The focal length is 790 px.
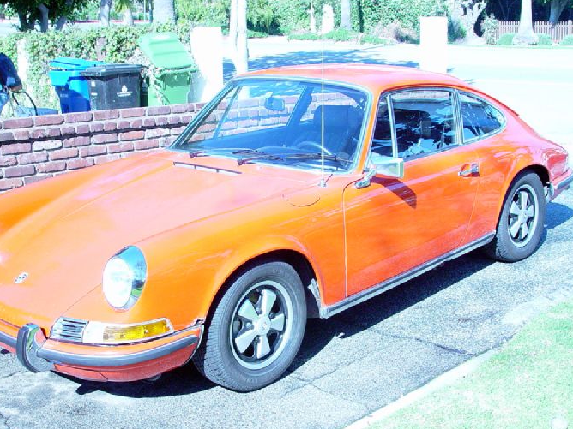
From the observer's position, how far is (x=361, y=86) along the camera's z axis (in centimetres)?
491

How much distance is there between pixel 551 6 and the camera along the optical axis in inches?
1725

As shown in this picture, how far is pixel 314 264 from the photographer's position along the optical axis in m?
4.31

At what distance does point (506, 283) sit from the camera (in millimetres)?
5742

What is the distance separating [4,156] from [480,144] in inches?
148

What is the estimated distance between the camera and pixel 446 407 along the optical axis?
3858mm

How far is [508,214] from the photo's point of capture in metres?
5.88

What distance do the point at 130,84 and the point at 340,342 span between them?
5467 millimetres

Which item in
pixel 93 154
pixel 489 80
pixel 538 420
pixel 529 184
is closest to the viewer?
pixel 538 420

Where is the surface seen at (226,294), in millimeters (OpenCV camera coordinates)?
(-295, 395, 3923)

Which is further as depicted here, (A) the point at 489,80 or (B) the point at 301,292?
(A) the point at 489,80

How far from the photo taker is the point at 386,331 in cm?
498

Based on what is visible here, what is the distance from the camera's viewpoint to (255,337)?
4.14m

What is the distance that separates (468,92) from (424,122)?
70 cm

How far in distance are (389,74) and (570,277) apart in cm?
205

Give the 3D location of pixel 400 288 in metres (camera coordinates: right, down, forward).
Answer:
(0.83, 0.54, 5.75)

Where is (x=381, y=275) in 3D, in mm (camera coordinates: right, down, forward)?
(572, 368, 4776)

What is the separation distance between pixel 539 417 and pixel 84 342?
2.16m

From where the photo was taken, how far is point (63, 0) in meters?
17.1

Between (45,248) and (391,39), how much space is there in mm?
38305

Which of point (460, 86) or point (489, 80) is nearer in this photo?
point (460, 86)

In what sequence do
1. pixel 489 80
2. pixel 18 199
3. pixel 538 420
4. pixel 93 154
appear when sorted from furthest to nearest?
pixel 489 80, pixel 93 154, pixel 18 199, pixel 538 420
